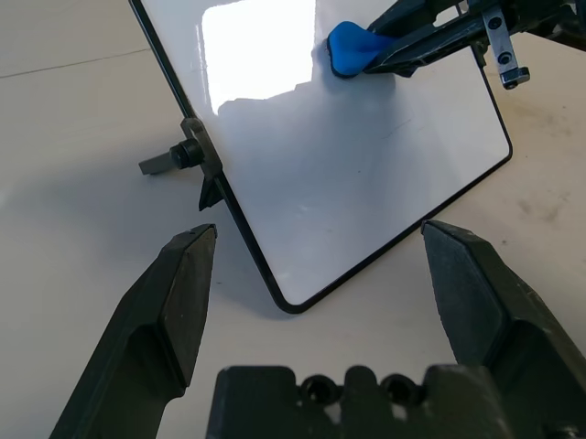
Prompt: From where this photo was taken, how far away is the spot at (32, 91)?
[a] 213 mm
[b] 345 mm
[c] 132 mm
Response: a

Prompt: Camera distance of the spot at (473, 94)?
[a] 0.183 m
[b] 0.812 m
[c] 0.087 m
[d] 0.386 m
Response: a

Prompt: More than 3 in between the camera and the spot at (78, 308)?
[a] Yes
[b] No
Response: a

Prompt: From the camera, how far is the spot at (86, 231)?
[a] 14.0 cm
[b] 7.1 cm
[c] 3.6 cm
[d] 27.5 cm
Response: a

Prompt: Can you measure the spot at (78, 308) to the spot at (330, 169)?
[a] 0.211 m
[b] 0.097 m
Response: b

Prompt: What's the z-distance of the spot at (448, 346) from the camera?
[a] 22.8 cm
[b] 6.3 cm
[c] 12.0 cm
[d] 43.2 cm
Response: c

